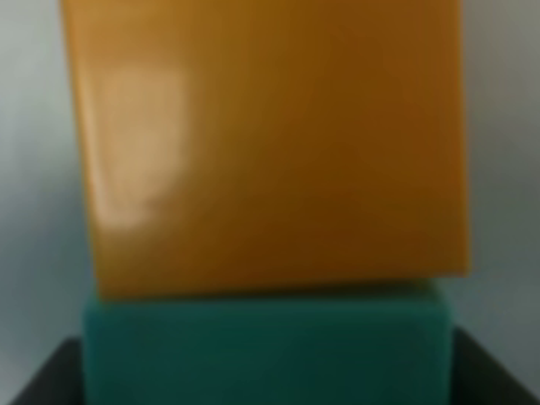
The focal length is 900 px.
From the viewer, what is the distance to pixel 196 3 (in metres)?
0.09

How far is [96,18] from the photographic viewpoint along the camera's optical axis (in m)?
0.09

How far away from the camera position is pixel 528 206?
0.14 metres

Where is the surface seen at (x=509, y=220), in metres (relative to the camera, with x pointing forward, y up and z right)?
(0.145, -0.003, 0.038)

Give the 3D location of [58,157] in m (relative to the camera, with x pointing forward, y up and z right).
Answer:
(0.139, 0.007, -0.033)

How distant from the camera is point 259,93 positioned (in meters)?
0.09

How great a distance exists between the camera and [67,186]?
140 millimetres

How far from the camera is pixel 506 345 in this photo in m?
0.15

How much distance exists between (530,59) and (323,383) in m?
0.06

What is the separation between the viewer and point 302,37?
0.09m

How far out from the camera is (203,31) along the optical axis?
92mm

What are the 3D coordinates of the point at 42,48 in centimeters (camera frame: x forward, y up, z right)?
(13.5, 2.4, -3.5)

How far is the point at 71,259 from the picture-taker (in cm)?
14.3

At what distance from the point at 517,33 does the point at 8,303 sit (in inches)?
3.56
